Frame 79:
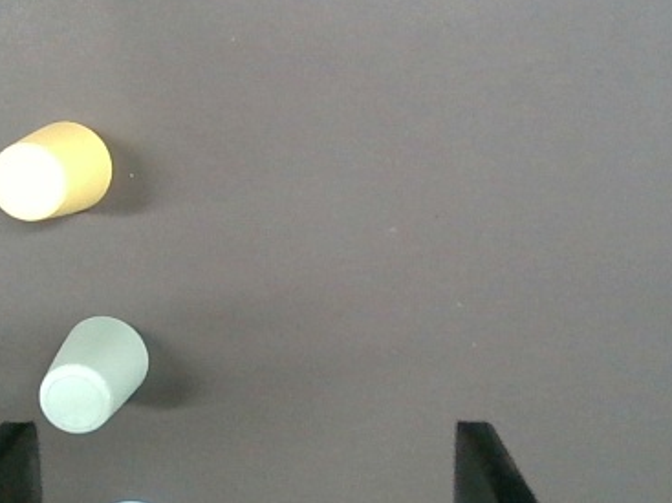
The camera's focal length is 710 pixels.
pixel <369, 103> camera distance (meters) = 0.571
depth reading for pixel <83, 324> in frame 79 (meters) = 0.602
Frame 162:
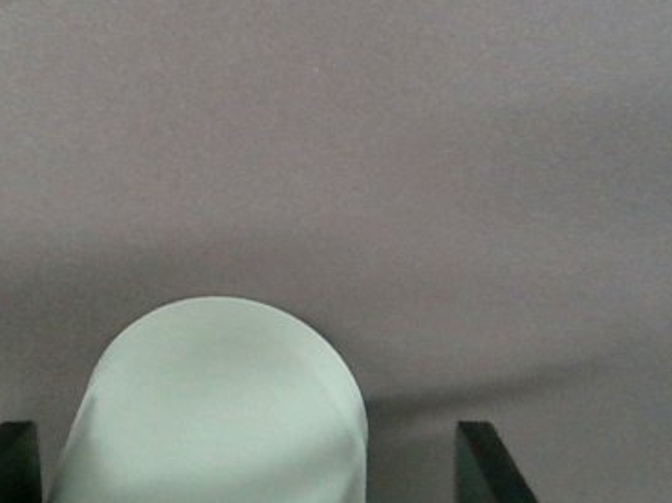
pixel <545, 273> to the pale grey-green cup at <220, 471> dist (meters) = 0.100
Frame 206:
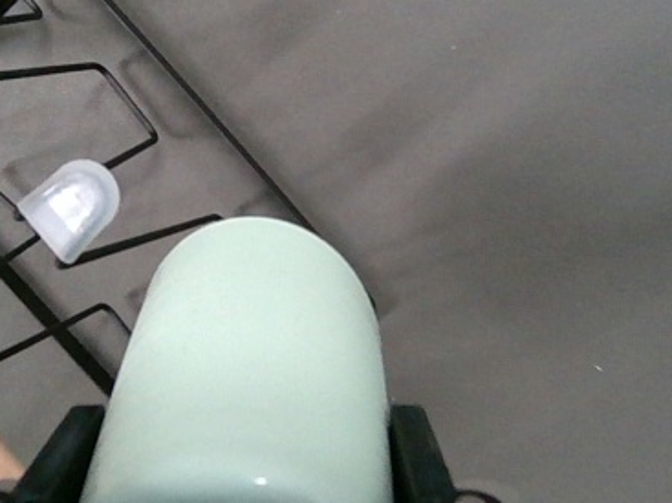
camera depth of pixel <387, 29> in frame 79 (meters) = 0.556
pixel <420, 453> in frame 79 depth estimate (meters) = 0.652
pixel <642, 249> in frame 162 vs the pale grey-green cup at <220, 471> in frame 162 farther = pixel <642, 249> in frame 162
